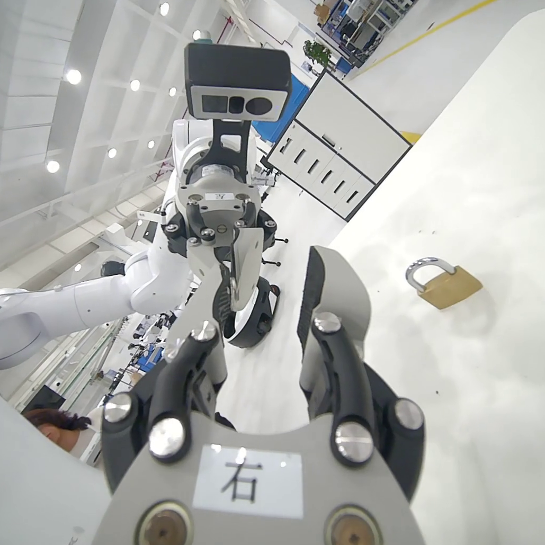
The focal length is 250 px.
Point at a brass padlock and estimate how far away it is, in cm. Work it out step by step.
Pixel: (456, 284)
Endpoints: (428, 302), (452, 266)
Apparent size = sqrt((452 - 428)**2 + (302 - 266)**2) = 43 px
Actual size ~ 4.1 cm
Depth = focal length * actual size / apparent size = 250 * 4.1 / 43 = 23.8 cm
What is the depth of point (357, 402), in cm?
6.2
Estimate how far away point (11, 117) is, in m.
2.687
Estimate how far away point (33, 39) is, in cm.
236.9
